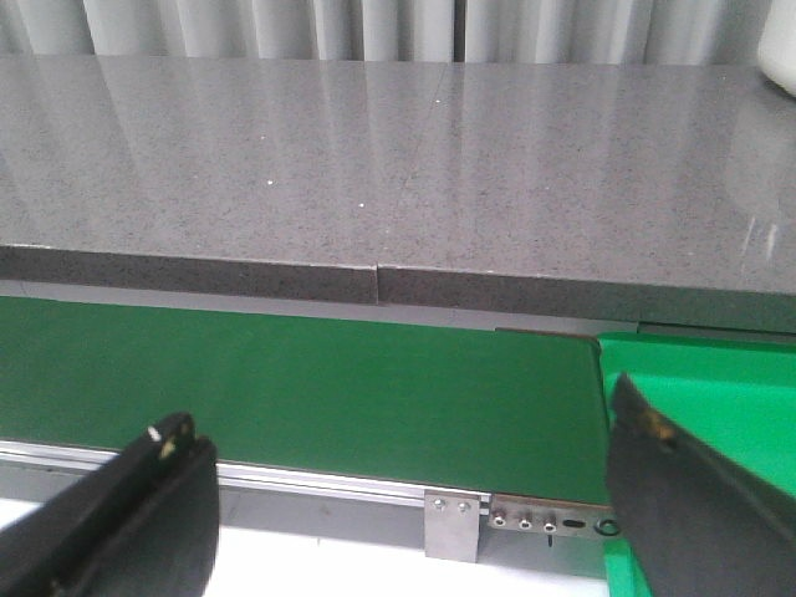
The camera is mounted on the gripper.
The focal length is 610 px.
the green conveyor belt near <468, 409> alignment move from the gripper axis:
Right: 46 mm, then down: 157 mm
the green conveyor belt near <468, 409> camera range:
420 mm
